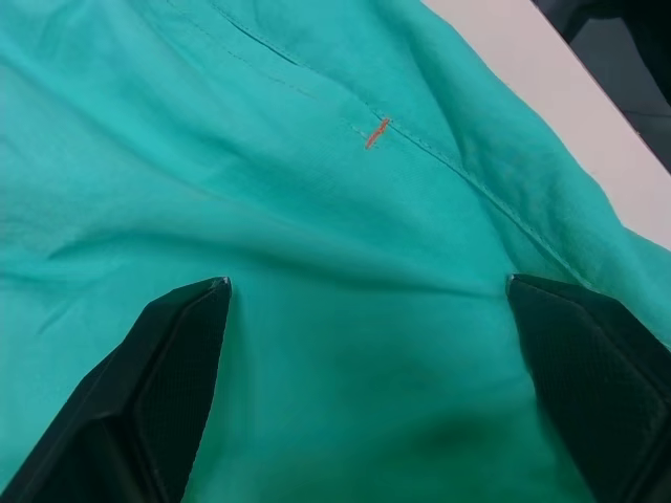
Check which of the surface at (199, 288) and the surface at (153, 452) is farther from the camera. Tell me briefly. The surface at (199, 288), I'd say.
Estimate the camera's range to the surface at (199, 312). Tell me briefly. Approximately 8.1 cm.
Is the surface at (618, 281) more than 7 cm from where the picture was taken? Yes.
Could you estimate how far the surface at (58, 326) is from the camera? Tell me briefly. Roughly 10.1 cm.
Nearer to camera: the surface at (167, 392), or the surface at (399, 343)? Tell me briefly. Pretty sure it's the surface at (167, 392).
